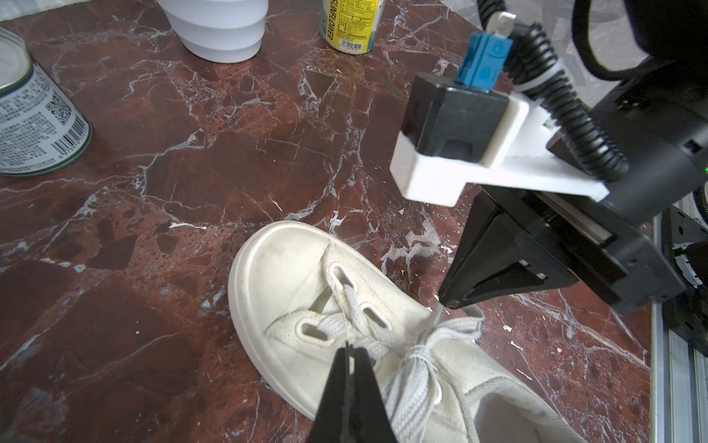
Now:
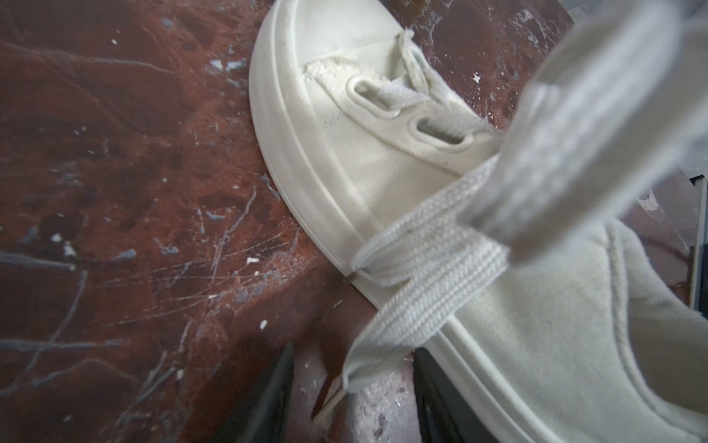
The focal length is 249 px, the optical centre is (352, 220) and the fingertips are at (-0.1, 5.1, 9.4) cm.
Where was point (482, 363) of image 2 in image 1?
out of view
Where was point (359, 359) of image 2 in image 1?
out of view
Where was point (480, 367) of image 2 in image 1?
out of view
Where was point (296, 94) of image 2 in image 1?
[265, 353]
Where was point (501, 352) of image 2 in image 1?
out of view
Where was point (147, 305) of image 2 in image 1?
out of view
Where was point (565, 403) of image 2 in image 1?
out of view
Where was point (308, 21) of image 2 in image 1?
[258, 298]
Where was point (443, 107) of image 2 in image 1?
[361, 334]
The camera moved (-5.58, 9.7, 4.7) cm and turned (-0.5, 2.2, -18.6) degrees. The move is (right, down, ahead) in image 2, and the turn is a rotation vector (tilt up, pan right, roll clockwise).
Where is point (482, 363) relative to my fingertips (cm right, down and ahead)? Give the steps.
Match in image 1: out of view, so can't triangulate
Depth by eye ~ 9.2 cm
Right of the camera ~ 4.8 cm
Down from the camera ~ 5.0 cm
From the fingertips = (right, down, depth) - fingertips = (4.8, 5.0, 9.2) - (-0.1, 5.1, 9.4) = (4.9, -0.1, -0.2) cm
Between the fingers? maybe
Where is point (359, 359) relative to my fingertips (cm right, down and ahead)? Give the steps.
Match in image 1: out of view, so can't triangulate
Depth by eye ~ 9.6 cm
Right of the camera ~ 0.3 cm
Down from the camera ~ 5.0 cm
From the fingertips = (right, down, depth) - fingertips = (0.3, 5.0, 9.6) - (-0.1, 5.1, 9.4) = (0.4, -0.1, 0.2) cm
Between the fingers? yes
